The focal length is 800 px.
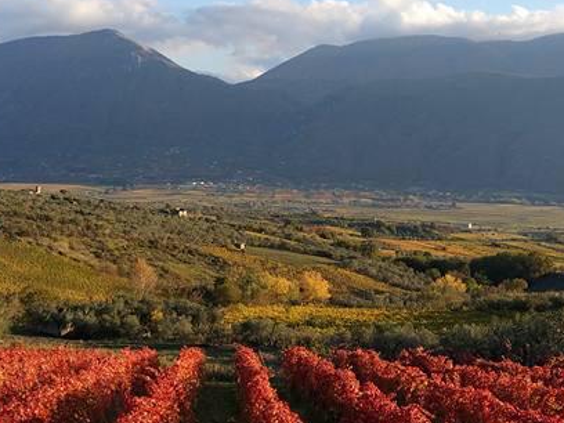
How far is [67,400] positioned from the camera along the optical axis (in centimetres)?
1440

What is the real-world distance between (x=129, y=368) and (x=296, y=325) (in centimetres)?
1806

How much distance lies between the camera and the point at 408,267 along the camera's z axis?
71.0m

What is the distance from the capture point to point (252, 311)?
42.4 metres

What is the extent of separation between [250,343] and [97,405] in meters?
18.9

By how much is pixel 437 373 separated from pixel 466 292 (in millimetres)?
38214

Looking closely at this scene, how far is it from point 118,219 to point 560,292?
3914 centimetres

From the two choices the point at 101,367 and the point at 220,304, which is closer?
the point at 101,367

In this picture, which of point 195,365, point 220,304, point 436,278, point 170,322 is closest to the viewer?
point 195,365

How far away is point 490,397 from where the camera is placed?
15.5m

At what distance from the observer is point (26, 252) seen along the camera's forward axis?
51.4 metres

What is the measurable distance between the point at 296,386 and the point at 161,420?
9.34 metres

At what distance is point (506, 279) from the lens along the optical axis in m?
66.3

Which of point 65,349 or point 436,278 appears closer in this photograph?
point 65,349

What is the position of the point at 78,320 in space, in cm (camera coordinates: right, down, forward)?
(-920, 484, 3606)

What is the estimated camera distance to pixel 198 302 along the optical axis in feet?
142

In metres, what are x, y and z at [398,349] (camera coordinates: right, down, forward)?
(4.22, 4.99, 30.52)

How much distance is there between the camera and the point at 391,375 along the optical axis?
1949 centimetres

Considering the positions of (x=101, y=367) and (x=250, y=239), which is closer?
(x=101, y=367)

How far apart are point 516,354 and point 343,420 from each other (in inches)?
536

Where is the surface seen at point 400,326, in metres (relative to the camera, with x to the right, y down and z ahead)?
(5.16, 5.04, 36.73)

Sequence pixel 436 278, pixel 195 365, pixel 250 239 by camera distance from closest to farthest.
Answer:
pixel 195 365 < pixel 436 278 < pixel 250 239

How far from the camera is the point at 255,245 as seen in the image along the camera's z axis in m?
73.7
